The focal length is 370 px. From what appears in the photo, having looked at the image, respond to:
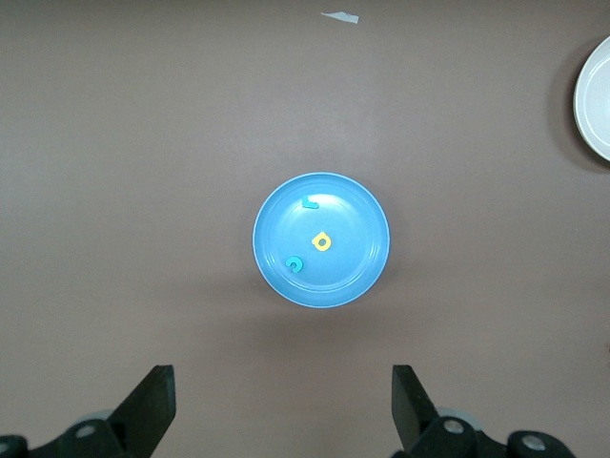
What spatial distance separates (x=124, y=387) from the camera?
58.5 cm

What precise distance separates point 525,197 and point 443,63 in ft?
0.761

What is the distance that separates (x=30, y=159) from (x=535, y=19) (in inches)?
30.40

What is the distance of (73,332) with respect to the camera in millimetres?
578

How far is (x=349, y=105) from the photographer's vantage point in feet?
1.773

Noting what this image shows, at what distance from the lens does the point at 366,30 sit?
52.9 cm

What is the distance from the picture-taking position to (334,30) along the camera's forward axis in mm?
530

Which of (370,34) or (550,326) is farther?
(550,326)

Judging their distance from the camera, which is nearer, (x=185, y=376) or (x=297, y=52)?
(x=297, y=52)

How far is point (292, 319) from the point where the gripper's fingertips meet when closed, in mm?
413

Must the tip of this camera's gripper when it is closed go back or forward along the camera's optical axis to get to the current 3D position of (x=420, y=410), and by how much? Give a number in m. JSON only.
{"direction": "back", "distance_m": 0.049}

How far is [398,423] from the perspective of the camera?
14.0cm

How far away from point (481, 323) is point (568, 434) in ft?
0.755

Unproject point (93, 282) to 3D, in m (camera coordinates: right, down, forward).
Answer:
(-0.333, 0.077, 0.571)

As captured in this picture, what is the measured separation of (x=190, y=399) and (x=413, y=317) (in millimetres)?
375

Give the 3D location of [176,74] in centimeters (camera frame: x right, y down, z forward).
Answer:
(-19.3, -23.2, 53.9)

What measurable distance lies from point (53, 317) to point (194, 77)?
431 mm

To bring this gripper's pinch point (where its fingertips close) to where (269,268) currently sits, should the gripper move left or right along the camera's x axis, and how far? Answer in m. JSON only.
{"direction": "left", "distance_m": 0.047}

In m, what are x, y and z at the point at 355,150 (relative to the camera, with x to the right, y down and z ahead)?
(0.070, -0.122, 0.547)

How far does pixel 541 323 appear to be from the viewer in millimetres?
567

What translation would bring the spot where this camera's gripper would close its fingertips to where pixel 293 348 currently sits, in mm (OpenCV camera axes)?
(-13, 118, 411)

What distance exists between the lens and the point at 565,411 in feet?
1.898

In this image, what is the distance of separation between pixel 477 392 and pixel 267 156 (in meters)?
0.492

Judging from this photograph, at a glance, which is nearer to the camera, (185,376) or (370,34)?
(370,34)

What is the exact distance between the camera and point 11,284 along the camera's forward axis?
573 mm
